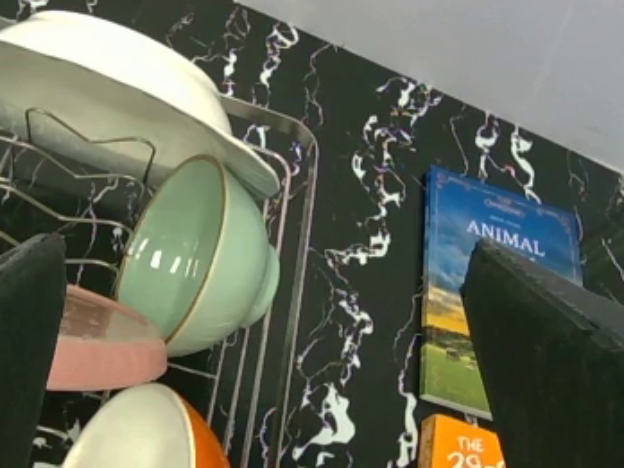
Ignoring the half of the frame that the part of the mint-green bowl at (185, 255) is missing from, which half remains to look at, left or right? Answer: Left
With the camera held level facing south, which way from centre lies the white plate at (67, 43), east or west? Answer: East
